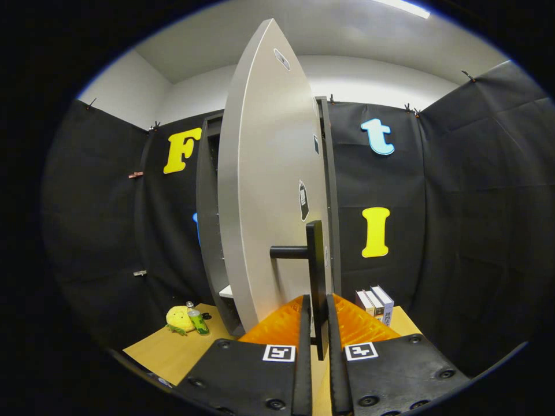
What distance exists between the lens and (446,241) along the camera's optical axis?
0.630 meters

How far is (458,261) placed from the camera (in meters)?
0.527

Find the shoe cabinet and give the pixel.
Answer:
(266, 191)

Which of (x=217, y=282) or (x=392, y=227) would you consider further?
(x=392, y=227)

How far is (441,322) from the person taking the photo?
1.652 feet

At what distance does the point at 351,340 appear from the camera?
2.57 inches

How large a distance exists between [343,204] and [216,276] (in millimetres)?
651

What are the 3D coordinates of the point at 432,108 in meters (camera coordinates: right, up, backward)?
(0.822, 0.685, -0.650)

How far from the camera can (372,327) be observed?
0.236 feet

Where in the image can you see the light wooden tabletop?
(173, 352)

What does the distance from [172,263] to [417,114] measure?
1.749 metres

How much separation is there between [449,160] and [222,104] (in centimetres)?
134.3

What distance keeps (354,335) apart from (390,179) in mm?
952

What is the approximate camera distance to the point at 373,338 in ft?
0.204

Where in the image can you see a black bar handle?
[315, 277]

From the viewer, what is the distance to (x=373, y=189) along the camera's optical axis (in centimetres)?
83.6

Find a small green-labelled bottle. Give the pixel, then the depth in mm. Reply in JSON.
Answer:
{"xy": [196, 320], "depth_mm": 575}

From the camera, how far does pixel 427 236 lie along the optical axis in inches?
30.18

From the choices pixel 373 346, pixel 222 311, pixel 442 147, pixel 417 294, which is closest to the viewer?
pixel 373 346

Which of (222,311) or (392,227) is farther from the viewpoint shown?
(392,227)

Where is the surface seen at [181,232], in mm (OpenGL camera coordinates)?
(-524, -140, -918)
